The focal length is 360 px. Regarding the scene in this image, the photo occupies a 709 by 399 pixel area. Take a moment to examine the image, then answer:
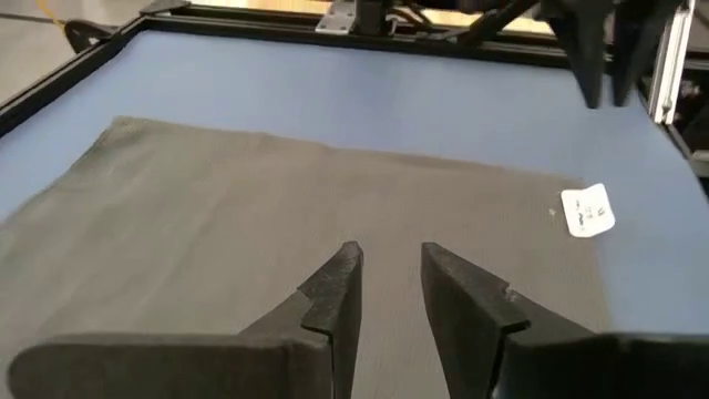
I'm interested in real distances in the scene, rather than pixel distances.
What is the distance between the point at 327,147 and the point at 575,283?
0.26 metres

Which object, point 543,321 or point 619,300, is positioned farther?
point 619,300

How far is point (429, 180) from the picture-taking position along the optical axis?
0.36 metres

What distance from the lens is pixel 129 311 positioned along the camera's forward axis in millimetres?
260

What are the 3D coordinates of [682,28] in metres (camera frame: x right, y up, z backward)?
(0.374, 0.202, -0.409)

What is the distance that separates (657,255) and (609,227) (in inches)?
1.58

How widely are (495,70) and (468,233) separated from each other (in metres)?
0.31

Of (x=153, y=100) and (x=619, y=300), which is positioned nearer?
(x=619, y=300)

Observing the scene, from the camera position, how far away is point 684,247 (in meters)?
0.31

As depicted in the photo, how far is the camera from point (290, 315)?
2.54 inches

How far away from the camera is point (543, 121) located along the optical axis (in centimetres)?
43.2

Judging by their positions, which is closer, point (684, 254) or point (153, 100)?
point (684, 254)

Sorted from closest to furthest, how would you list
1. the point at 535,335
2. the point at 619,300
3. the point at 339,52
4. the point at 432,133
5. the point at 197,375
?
the point at 197,375, the point at 535,335, the point at 619,300, the point at 432,133, the point at 339,52

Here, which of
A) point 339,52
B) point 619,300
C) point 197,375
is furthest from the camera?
point 339,52

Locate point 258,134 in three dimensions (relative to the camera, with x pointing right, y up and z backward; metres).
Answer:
(-0.112, 0.078, -0.406)

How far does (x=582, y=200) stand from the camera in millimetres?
339

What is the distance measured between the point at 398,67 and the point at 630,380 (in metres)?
0.53

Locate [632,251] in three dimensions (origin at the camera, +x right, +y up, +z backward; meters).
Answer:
(0.235, -0.041, -0.304)

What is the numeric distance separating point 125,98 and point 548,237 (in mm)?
512

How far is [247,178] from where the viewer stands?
14.08 inches

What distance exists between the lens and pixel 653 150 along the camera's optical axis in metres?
0.40

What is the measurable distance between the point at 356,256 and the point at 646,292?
296mm

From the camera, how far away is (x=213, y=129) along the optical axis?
41.3cm
